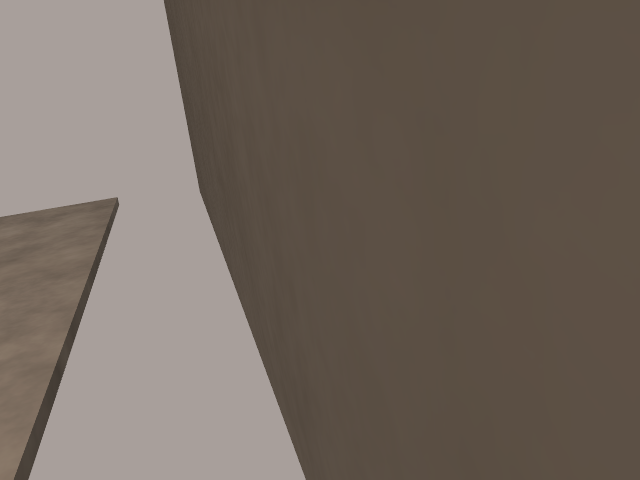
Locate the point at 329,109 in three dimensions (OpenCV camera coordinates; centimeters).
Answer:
(0.6, -8.8, 39.6)

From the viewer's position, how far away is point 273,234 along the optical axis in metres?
0.778

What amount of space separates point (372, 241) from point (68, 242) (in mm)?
2649

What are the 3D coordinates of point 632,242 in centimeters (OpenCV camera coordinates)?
(7.9, 0.1, 14.8)

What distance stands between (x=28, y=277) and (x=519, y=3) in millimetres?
2414

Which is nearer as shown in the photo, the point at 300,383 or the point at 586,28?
the point at 586,28

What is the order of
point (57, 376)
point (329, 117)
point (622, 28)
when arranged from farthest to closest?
1. point (57, 376)
2. point (329, 117)
3. point (622, 28)

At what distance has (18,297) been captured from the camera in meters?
2.047

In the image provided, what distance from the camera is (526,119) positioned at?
0.594ft

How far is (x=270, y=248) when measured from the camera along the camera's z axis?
83.5 centimetres

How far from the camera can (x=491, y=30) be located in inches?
7.49

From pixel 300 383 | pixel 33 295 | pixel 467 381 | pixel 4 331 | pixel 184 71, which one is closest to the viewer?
pixel 467 381

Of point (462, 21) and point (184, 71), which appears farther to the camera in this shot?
point (184, 71)

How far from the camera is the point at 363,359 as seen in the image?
1.434 ft

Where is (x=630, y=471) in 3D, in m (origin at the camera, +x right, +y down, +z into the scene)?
(0.088, 0.066, 0.165)

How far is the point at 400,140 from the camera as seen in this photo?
0.284 meters

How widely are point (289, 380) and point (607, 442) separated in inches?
30.56

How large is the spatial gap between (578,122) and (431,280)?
0.436 ft

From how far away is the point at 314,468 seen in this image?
832mm

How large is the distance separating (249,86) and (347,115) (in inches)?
15.88

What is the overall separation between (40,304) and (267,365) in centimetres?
107.4

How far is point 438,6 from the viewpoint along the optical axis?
221 mm
